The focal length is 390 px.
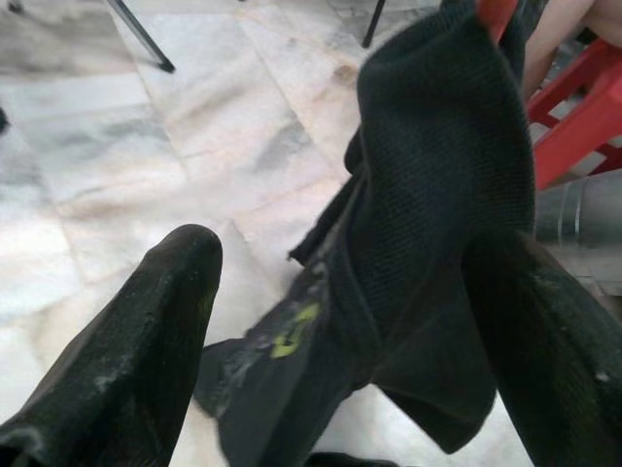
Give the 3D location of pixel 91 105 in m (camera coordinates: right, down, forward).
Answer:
(-0.526, -0.311, 0.929)

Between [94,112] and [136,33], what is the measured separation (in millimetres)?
214

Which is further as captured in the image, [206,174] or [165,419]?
[206,174]

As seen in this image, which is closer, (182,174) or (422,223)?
(422,223)

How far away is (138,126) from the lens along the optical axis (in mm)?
924

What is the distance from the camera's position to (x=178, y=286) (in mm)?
71

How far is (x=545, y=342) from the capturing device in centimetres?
6.6

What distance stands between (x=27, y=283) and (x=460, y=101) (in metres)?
0.873

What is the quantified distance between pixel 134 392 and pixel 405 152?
0.075 meters

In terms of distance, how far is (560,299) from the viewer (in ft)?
0.219

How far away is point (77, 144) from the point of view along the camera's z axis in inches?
34.70

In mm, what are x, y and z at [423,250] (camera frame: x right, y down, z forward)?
(28, 4, 99)

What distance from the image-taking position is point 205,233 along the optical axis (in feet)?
0.322

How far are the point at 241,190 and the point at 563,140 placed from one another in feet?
2.152

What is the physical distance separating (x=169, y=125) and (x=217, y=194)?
22.4 centimetres

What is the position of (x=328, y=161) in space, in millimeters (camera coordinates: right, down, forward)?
(40, -185, 970)

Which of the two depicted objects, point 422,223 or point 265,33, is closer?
point 422,223

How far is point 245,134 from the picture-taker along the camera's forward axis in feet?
3.159

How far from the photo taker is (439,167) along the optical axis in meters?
0.096

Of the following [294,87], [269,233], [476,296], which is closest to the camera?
[476,296]

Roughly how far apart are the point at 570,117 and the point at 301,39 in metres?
0.743

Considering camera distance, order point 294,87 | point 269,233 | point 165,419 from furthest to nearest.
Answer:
1. point 294,87
2. point 269,233
3. point 165,419

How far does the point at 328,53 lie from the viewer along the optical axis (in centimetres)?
112.9
